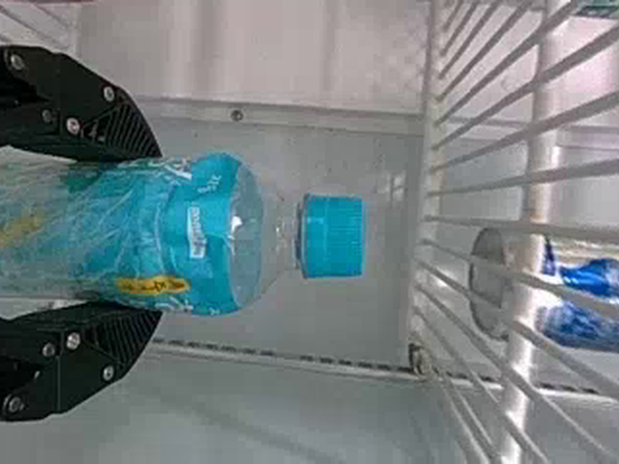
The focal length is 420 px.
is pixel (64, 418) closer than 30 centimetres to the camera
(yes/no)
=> yes
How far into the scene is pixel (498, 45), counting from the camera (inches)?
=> 12.0 inches
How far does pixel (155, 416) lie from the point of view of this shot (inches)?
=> 8.4 inches
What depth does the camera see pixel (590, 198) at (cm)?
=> 32.6 centimetres
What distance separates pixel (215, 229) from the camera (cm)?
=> 14.4 centimetres
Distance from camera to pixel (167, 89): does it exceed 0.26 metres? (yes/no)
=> yes
